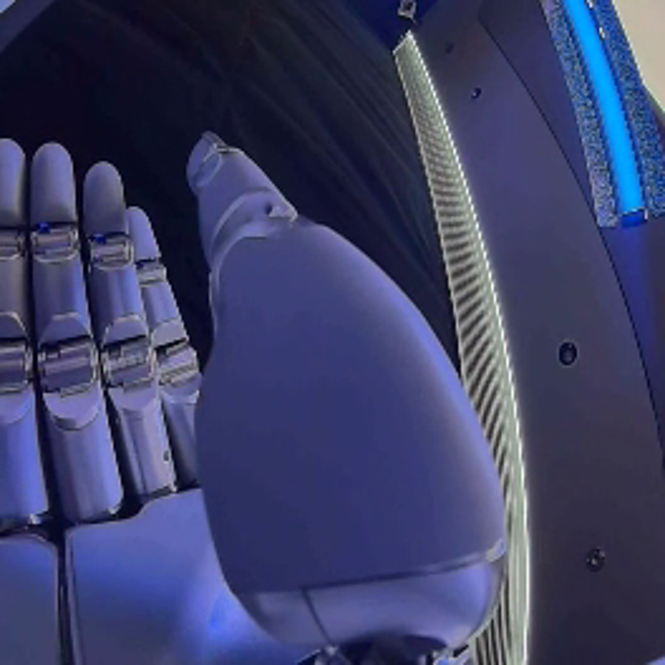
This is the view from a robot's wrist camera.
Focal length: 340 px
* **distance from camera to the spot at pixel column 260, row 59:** 104.1 centimeters
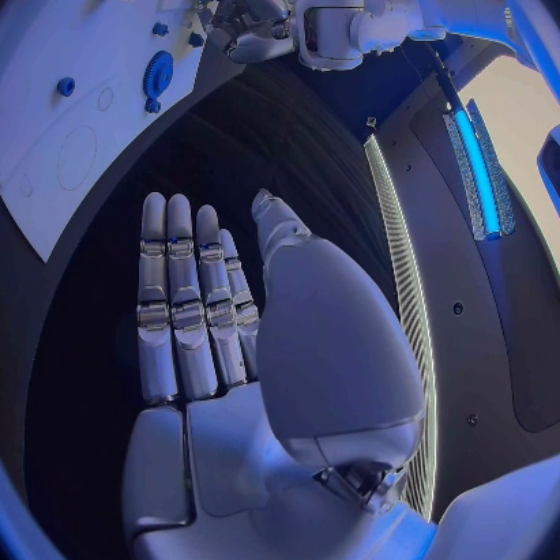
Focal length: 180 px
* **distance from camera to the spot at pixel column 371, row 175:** 223.2 centimeters
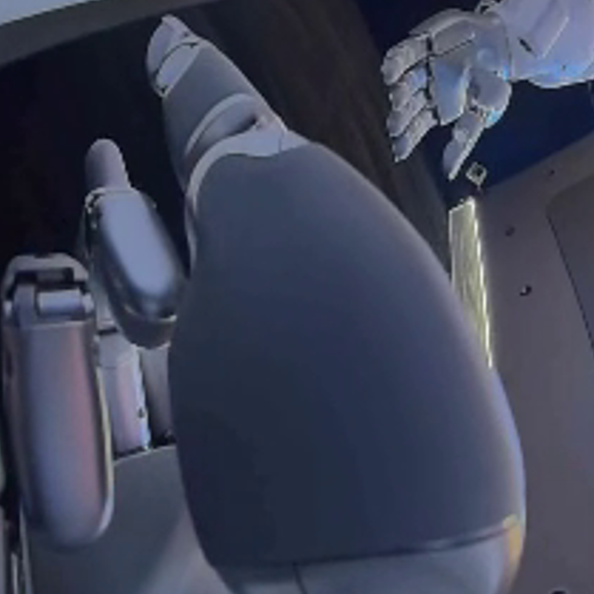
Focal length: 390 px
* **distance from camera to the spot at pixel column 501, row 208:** 297.0 centimeters
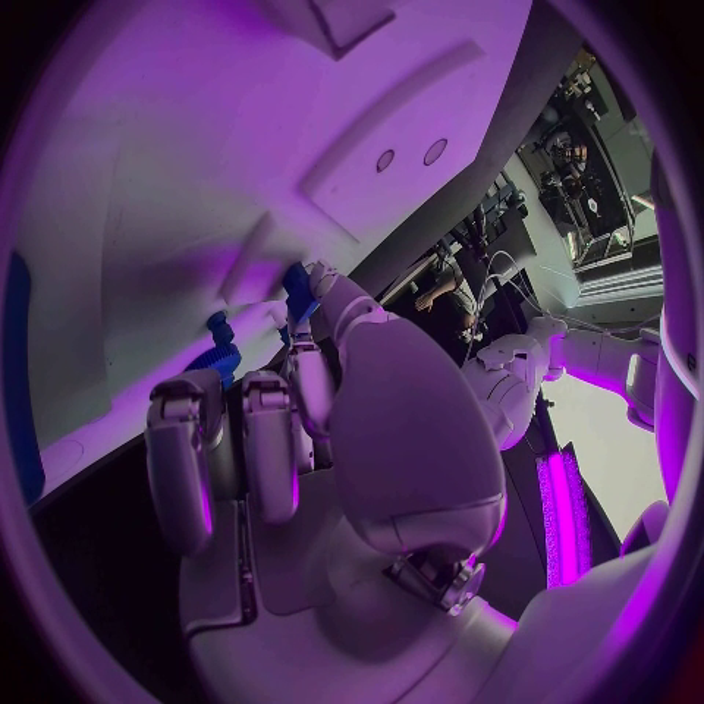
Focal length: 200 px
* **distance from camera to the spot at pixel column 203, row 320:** 10.3 centimeters
